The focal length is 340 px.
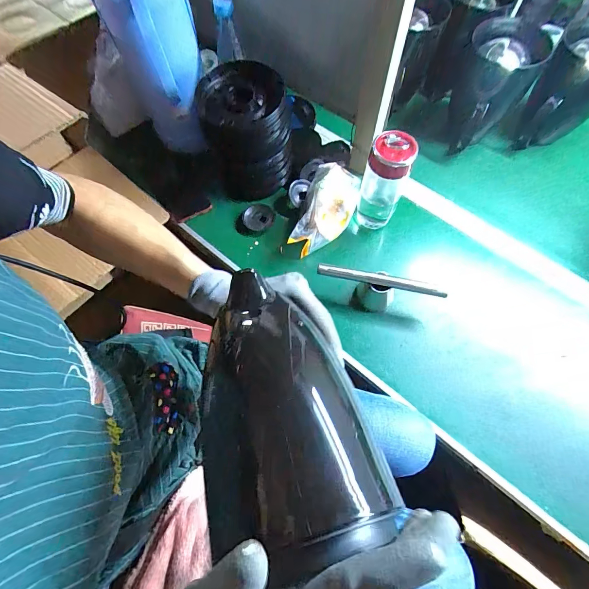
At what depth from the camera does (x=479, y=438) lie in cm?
50.1

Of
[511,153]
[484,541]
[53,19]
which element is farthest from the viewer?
[511,153]

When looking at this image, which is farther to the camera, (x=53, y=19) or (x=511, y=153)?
(x=511, y=153)

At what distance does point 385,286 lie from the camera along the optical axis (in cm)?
54.4

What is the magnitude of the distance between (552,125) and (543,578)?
0.79m

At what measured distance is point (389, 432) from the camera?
17.40 inches

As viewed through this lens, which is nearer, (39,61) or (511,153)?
(39,61)

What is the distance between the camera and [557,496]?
472 mm

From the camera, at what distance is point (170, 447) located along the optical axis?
40.5cm

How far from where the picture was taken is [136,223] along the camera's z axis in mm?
355

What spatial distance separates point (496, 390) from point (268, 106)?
22.51 inches

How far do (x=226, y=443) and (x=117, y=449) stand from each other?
4.20 inches

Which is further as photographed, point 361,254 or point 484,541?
point 361,254

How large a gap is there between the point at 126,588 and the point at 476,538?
0.45m

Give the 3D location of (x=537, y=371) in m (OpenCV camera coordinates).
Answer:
(0.384, 0.121, 0.543)

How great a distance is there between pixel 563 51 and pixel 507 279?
0.46m

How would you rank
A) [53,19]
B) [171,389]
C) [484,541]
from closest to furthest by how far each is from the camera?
[171,389]
[484,541]
[53,19]

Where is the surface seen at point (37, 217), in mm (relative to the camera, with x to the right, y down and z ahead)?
(-225, -67, 302)

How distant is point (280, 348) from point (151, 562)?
26.8 centimetres

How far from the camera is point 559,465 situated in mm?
488

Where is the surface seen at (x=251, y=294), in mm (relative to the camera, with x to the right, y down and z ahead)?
(-40, 0, 324)

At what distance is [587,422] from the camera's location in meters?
0.51

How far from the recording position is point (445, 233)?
0.65m
